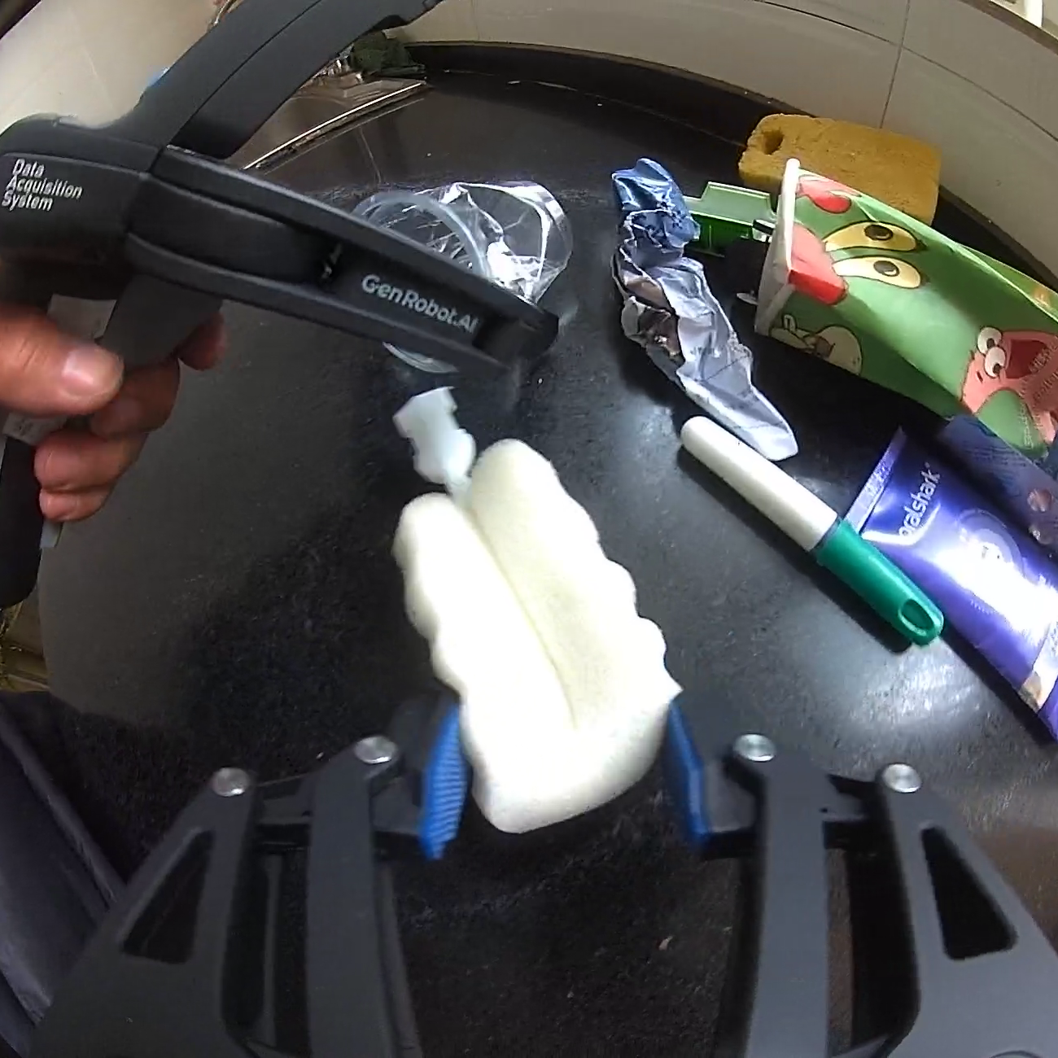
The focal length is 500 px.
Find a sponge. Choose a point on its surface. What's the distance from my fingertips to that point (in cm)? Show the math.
Where the fingertips would meet: pixel (570, 671), depth ≈ 12.9 cm
Sponge: pixel (552, 662), depth ≈ 10.2 cm
Ahead = object depth - fingertip depth = 10.2 - 12.9 = -2.7 cm
Right of the fingertips ≈ -0.4 cm
Down from the fingertips ≈ -1.0 cm
Distance = sqrt(ahead^2 + right^2 + down^2) = sqrt((-2.7)^2 + (-0.4)^2 + (-1.0)^2) = 2.9 cm
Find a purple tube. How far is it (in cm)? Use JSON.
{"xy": [994, 585], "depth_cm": 11.6}
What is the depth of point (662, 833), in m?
0.11
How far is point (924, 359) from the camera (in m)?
0.12
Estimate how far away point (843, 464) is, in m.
0.15
